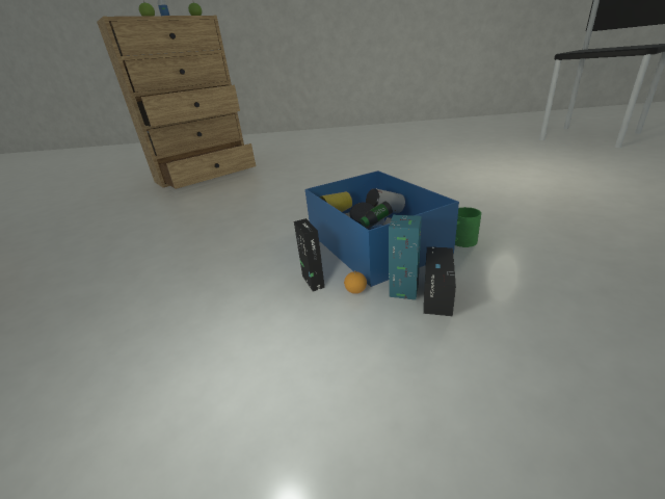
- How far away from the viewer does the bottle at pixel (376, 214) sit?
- 99.0cm
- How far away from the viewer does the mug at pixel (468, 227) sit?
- 101.8cm
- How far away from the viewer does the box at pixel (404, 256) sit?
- 79.8cm
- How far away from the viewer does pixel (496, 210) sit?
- 126.4cm
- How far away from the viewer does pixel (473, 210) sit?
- 106.4cm
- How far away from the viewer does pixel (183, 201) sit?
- 167.5cm
